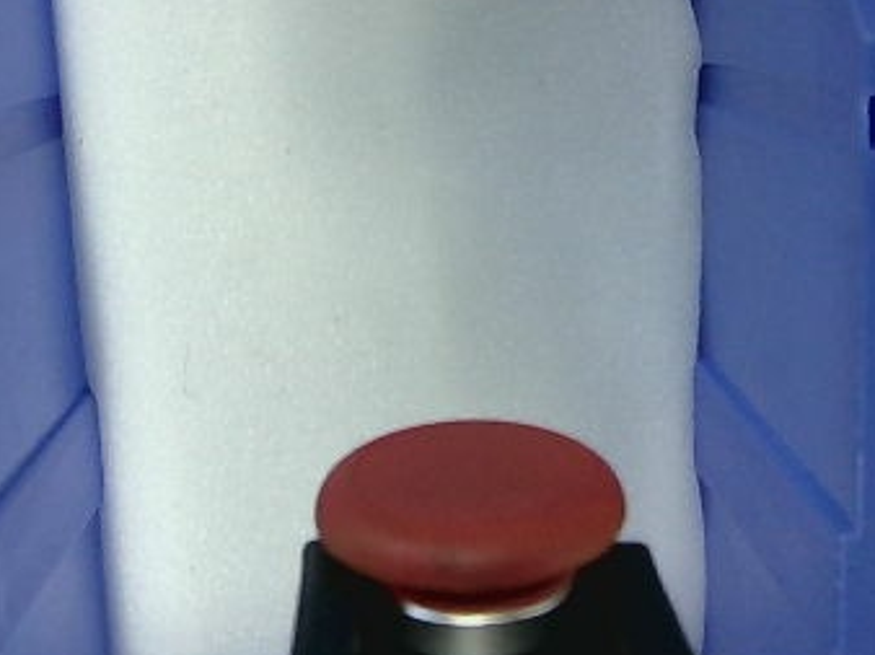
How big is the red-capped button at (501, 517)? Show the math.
Real size ≈ 3.6 cm
Endpoints: (317, 517), (622, 517)
Size in the image = 622 − 317 = 305 px
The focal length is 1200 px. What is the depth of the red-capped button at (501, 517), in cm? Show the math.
Distance from the camera = focal length × real size / size in the image = 1200 × 3.6 / 305 = 14.2 cm
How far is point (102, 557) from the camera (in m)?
0.342
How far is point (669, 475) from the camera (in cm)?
34.0
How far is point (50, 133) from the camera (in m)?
0.315
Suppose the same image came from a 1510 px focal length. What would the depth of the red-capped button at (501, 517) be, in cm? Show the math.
Distance from the camera = focal length × real size / size in the image = 1510 × 3.6 / 305 = 17.8 cm
